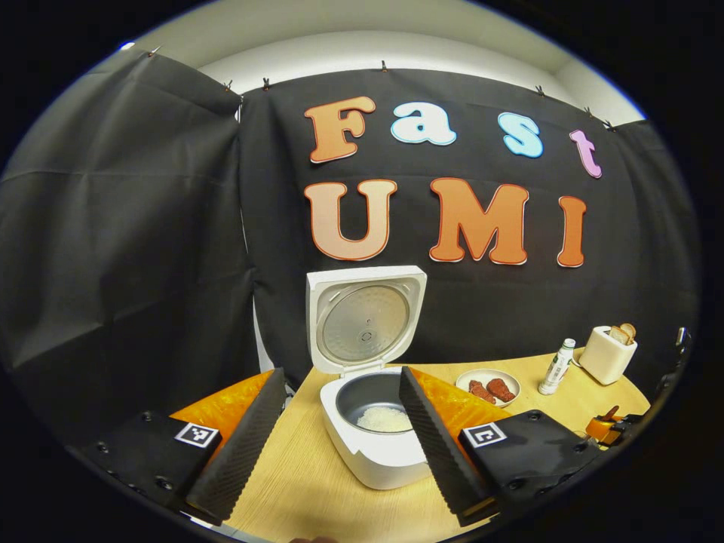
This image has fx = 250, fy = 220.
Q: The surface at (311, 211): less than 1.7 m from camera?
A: yes
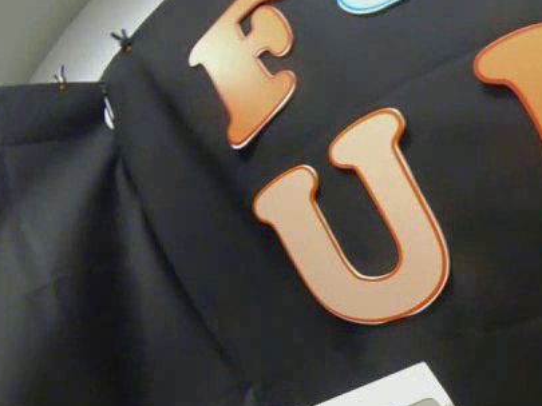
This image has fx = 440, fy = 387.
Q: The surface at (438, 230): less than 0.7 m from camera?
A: yes
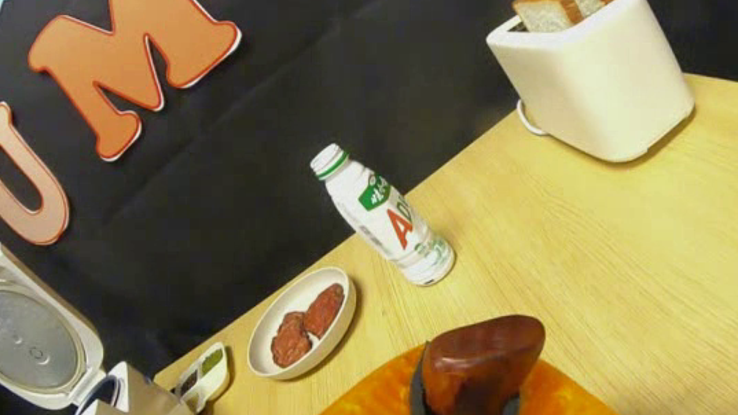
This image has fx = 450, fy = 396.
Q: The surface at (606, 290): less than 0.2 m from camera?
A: no
